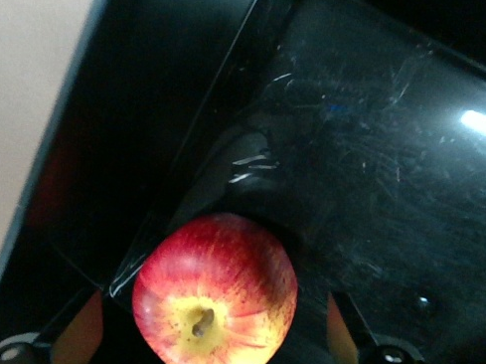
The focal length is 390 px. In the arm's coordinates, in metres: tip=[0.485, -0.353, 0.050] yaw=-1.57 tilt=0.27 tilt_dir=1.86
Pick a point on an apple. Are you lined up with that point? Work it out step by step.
Apple: pixel (214, 296)
Spot straight below the gripper: (214, 313)
Error right in the picture ≈ 0.003 m
Error up in the picture ≈ 0.013 m
Picture right, in the arm's axes = (cos(yaw), sin(yaw)) = (cos(-1.57), sin(-1.57)) = (0.001, -1.000)
Picture up, in the arm's axes = (-sin(yaw), cos(yaw)) = (1.000, 0.001)
Move = error right * picture right + error up * picture up = 0.003 * (0.001, -1.000) + 0.013 * (1.000, 0.001) = (0.013, -0.003) m
Target = tip + move = (0.485, -0.353) + (0.013, -0.003) = (0.498, -0.356) m
Distance to move = sqrt(0.013^2 + (-0.003)^2) = 0.013 m
Lined up (within 0.02 m)? 0.013 < 0.02, so yes
